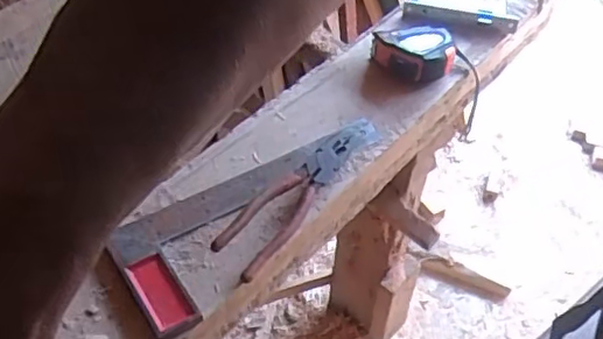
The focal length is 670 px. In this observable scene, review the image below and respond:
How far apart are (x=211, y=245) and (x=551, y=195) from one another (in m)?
1.208

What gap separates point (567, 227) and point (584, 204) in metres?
0.089

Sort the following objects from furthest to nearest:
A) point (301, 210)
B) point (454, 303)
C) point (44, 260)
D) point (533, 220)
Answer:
point (533, 220) > point (454, 303) > point (301, 210) > point (44, 260)

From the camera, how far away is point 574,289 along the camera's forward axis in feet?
4.685

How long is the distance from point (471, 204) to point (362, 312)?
447 mm

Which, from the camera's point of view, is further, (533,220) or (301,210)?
(533,220)

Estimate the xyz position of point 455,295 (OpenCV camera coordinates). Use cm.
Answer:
(31.9, 26.1, 138.2)

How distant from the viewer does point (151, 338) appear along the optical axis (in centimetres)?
54.4

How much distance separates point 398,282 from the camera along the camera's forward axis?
1085 millimetres

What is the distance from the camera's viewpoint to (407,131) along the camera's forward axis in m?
0.726

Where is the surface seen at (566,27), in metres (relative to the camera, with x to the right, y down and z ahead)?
(0.734, -0.394, 1.858)

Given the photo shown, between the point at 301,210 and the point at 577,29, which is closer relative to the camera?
the point at 301,210

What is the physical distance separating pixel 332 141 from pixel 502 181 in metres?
1.018

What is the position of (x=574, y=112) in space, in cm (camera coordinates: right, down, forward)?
(72.2, -15.1, 176.9)

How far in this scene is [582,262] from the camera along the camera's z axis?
4.853 feet

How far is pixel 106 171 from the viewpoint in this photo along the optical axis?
0.188 m

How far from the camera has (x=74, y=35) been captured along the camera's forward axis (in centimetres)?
20.0

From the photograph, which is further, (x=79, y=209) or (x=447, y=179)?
(x=447, y=179)

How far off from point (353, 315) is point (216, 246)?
743 millimetres

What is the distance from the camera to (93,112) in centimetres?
19.1

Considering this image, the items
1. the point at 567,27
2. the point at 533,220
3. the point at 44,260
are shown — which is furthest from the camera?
the point at 567,27

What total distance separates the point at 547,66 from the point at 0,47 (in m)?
1.439

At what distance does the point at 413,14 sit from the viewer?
2.756 ft
